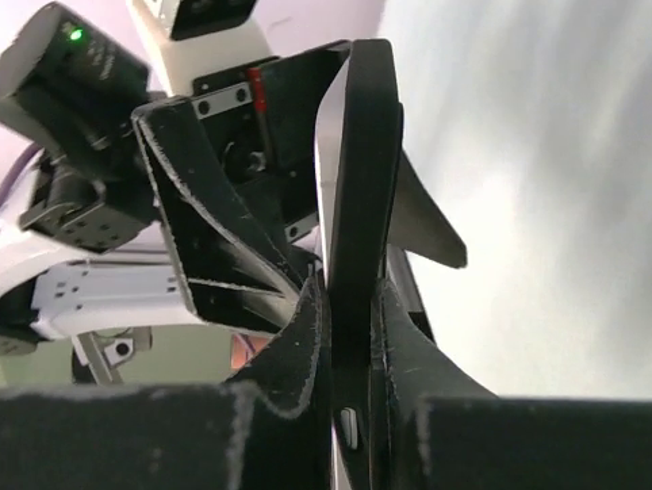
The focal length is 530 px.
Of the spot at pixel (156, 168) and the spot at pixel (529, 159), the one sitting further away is the spot at pixel (529, 159).
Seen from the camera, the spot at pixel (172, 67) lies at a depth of 231 mm.
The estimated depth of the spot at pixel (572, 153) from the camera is 274 mm.
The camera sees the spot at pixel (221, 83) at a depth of 241 mm.
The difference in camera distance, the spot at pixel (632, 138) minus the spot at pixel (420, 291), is -246 mm.
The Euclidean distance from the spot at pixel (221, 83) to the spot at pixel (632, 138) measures 191 mm.
